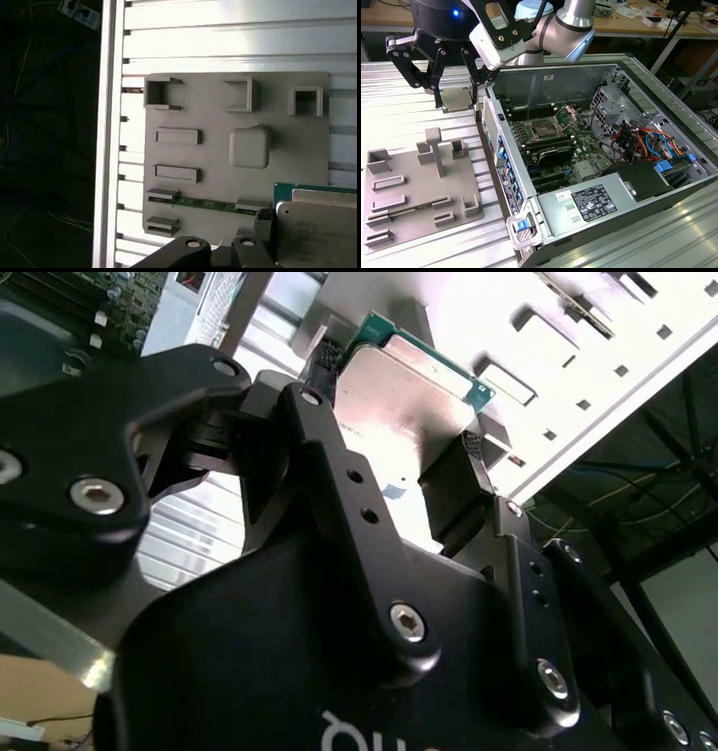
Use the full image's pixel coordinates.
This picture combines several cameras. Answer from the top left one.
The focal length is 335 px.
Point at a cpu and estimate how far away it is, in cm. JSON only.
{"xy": [329, 229], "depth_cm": 15.0}
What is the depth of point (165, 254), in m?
0.114
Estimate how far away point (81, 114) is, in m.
1.371
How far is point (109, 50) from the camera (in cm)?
42.3
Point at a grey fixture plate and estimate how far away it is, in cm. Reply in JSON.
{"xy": [232, 141], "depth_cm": 24.8}
